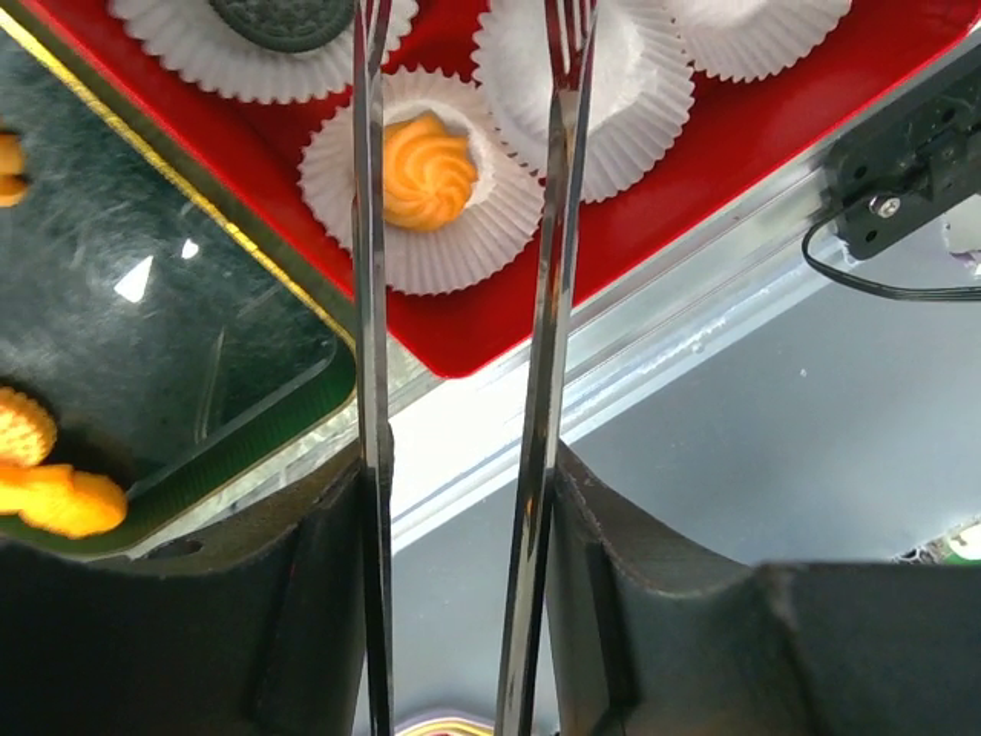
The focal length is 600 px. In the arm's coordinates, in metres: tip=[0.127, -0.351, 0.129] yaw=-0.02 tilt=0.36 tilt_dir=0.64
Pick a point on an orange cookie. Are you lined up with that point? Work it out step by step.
Orange cookie: at (28, 430)
Spot straight below the gripper: (404, 270)
Gap right in the image ≈ -0.154 m
Gap up in the image ≈ -0.059 m
Image right, in the arm's axes = (cos(yaw), sin(yaw)) = (cos(-0.02), sin(-0.02)) = (1.000, -0.020)
Image up, in the arm's axes = (-sin(yaw), cos(yaw)) = (0.020, 1.000)
Move = gap right · image right + gap up · image up = -0.154 · (1.000, -0.020) + (-0.059) · (0.020, 1.000) = (-0.155, -0.056) m
Goal = tip + move = (0.127, -0.351) + (-0.155, -0.056) = (-0.028, -0.407) m
Length of the move = √((-0.155)² + (-0.056)²) = 0.165 m
Lined up (within 0.02 m)? 0.165 ≥ 0.02, so no
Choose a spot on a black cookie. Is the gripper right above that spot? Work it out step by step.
Black cookie: at (292, 26)
Spot straight below the gripper: (404, 270)
Gap right in the image ≈ -0.025 m
Gap up in the image ≈ 0.079 m
Image right, in the arm's axes = (cos(yaw), sin(yaw)) = (cos(-0.02), sin(-0.02)) = (1.000, -0.020)
Image up, in the arm's axes = (-sin(yaw), cos(yaw)) = (0.020, 1.000)
Move = gap right · image right + gap up · image up = -0.025 · (1.000, -0.020) + 0.079 · (0.020, 1.000) = (-0.023, 0.080) m
Goal = tip + move = (0.127, -0.351) + (-0.023, 0.080) = (0.104, -0.271) m
Length of the move = √((-0.023)² + 0.080²) = 0.083 m
Lined up (within 0.02 m)? 0.083 ≥ 0.02, so no
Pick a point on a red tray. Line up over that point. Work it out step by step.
Red tray: at (747, 129)
Spot straight below the gripper: (404, 270)
Gap right in the image ≈ 0.119 m
Gap up in the image ≈ 0.045 m
Image right, in the arm's axes = (cos(yaw), sin(yaw)) = (cos(-0.02), sin(-0.02)) = (1.000, -0.020)
Image up, in the arm's axes = (-sin(yaw), cos(yaw)) = (0.020, 1.000)
Move = gap right · image right + gap up · image up = 0.119 · (1.000, -0.020) + 0.045 · (0.020, 1.000) = (0.120, 0.043) m
Goal = tip + move = (0.127, -0.351) + (0.120, 0.043) = (0.247, -0.308) m
Length of the move = √(0.120² + 0.043²) = 0.127 m
Lined up already (within 0.02 m)? 0.127 ≥ 0.02, so no
